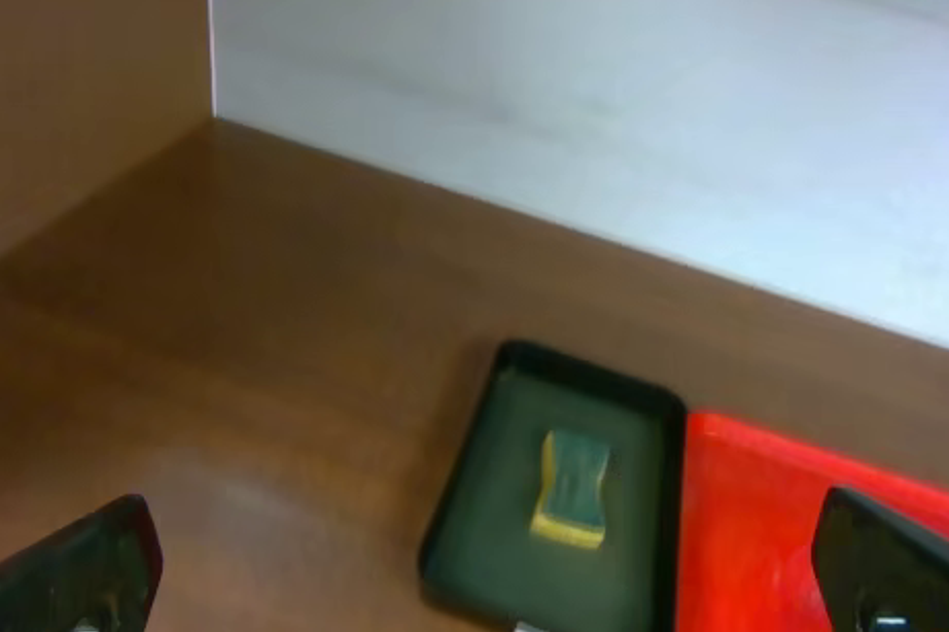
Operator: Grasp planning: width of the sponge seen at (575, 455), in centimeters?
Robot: 4.8 centimeters
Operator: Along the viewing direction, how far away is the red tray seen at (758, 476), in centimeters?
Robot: 63.0 centimeters
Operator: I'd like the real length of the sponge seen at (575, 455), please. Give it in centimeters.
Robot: 9.1 centimeters
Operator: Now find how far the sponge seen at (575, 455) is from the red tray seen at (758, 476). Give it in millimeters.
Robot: 194 millimeters
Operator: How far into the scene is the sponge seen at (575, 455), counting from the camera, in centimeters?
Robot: 57.0 centimeters
